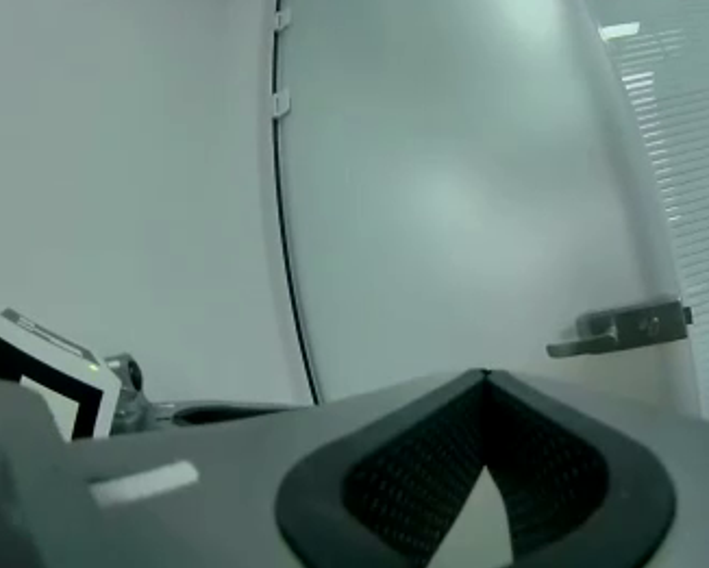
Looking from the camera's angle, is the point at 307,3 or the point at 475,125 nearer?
the point at 475,125

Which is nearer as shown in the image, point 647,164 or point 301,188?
point 647,164

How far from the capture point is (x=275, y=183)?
90.2 centimetres

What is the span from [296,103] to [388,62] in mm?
292

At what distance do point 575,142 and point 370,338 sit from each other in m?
0.650

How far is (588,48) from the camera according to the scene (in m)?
0.465

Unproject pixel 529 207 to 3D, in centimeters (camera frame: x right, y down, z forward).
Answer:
(35.3, -15.1, 59.7)

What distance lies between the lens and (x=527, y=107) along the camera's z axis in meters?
0.572

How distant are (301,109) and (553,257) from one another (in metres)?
0.771

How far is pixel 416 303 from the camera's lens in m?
0.747

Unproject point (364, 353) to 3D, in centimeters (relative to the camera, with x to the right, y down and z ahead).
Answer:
(2.0, 16.7, 82.9)

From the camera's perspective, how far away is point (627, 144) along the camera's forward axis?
45.4cm

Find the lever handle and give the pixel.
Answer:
(627, 323)

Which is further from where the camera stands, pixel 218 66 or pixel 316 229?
pixel 218 66

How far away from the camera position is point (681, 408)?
0.454 metres

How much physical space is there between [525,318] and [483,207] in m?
0.256

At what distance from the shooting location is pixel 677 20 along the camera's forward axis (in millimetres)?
340

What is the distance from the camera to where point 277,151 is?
0.920 meters
